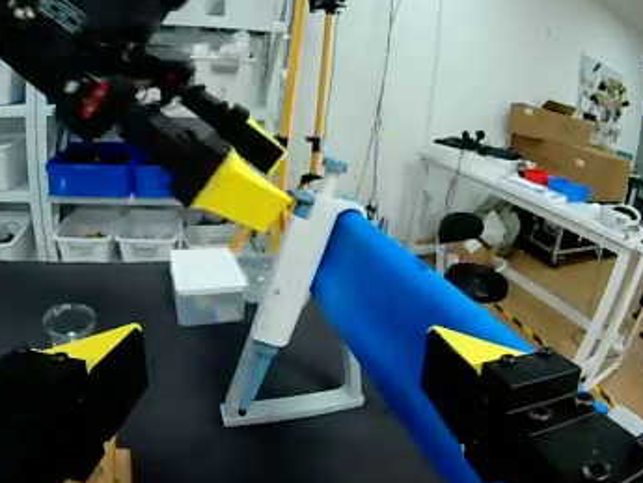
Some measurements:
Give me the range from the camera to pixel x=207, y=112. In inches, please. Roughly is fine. Around 10 inches
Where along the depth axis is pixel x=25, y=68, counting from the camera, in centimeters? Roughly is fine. Around 14 centimeters
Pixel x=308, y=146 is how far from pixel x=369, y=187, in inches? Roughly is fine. Around 22 inches
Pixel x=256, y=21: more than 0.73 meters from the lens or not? Yes
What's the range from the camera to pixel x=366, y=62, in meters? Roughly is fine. Around 2.35 meters
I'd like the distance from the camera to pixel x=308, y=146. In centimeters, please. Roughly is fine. Around 239 centimeters
